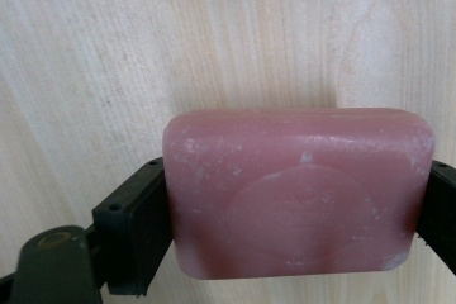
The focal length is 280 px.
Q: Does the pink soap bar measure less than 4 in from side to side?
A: Yes
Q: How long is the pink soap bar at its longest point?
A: 2.8 in
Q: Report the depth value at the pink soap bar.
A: 2.8 in
